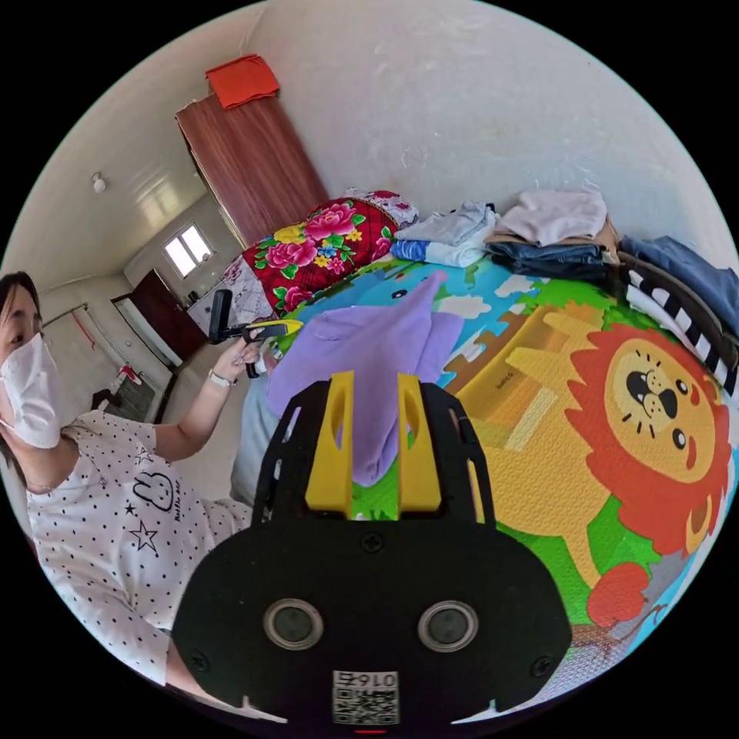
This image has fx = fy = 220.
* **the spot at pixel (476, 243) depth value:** 59.9 cm
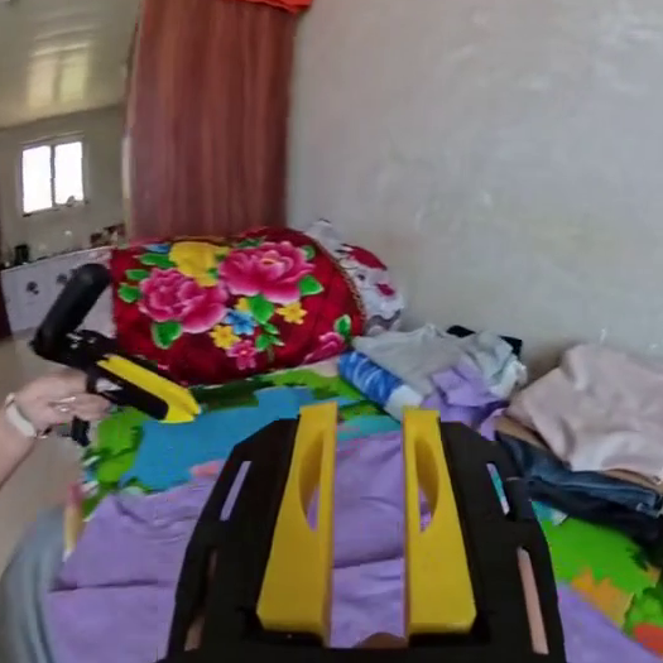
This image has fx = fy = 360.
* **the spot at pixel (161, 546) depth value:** 41.0 cm
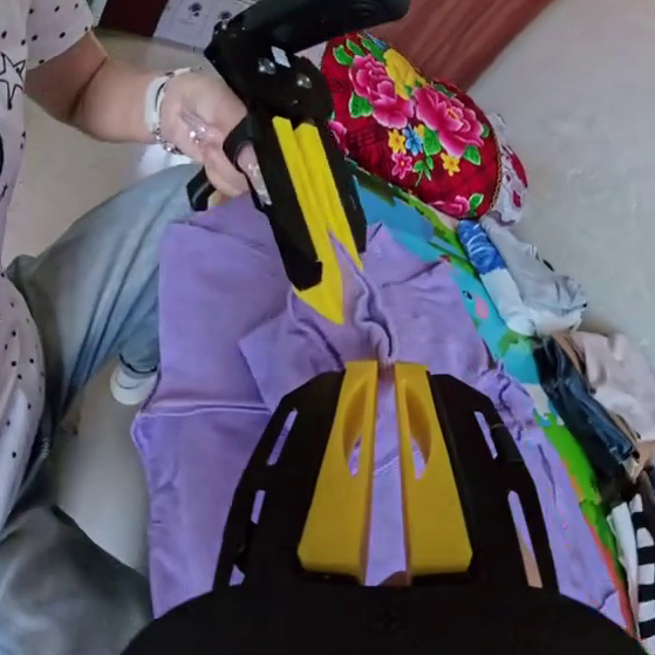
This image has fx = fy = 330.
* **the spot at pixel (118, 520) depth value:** 69.5 cm
